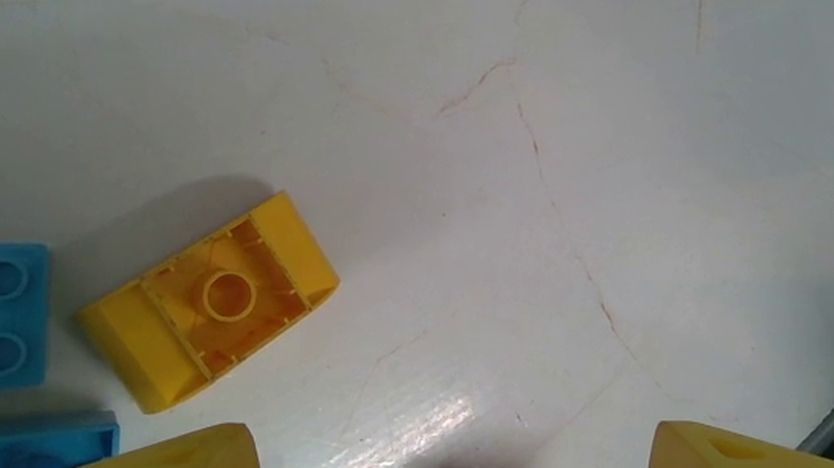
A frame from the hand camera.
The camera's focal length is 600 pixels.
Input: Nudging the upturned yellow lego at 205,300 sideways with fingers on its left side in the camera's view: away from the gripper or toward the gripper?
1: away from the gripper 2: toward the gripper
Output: 2
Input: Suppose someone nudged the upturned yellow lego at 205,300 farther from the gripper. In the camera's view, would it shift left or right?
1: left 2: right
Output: 1
